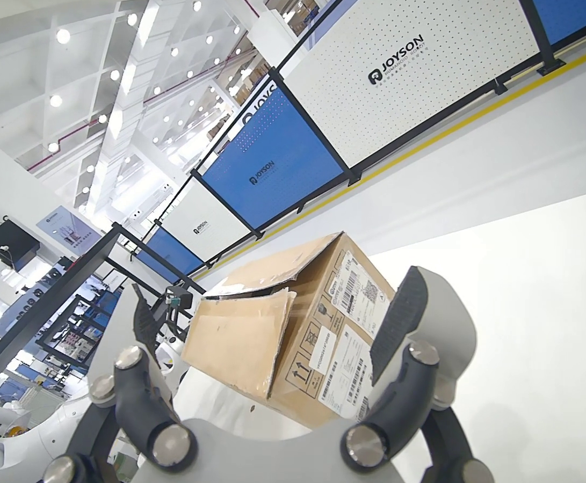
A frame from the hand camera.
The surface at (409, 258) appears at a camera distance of 46.5 centimetres.
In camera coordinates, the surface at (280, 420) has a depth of 40.8 centimetres.
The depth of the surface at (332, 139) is 236.3 centimetres.
